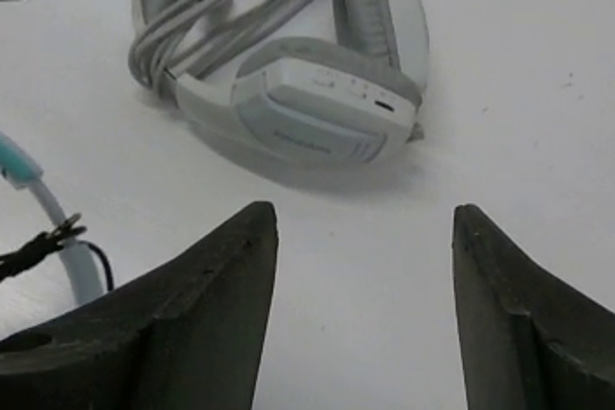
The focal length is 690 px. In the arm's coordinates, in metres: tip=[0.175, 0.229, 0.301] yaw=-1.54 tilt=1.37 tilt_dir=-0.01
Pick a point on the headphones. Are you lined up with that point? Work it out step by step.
Headphones: pixel (309, 100)
Where the gripper would land, going straight down: (278, 398)
Offset right in the picture ≈ 0.001 m
Offset up in the picture ≈ 0.152 m
Picture right, in the arm's axes = (cos(yaw), sin(yaw)) = (cos(-1.54), sin(-1.54)) = (0.031, -1.000)
Picture up, in the arm's axes = (-sin(yaw), cos(yaw)) = (1.000, 0.031)
Move = offset right × picture right + offset up × picture up = 0.001 × (0.031, -1.000) + 0.152 × (1.000, 0.031) = (0.152, 0.004) m
New position = tip + move = (0.175, 0.229) + (0.152, 0.004) = (0.327, 0.233) m
Distance to move = √(0.152² + 0.004²) = 0.152 m
Lined up (within 0.02 m)? 0.152 ≥ 0.02, so no
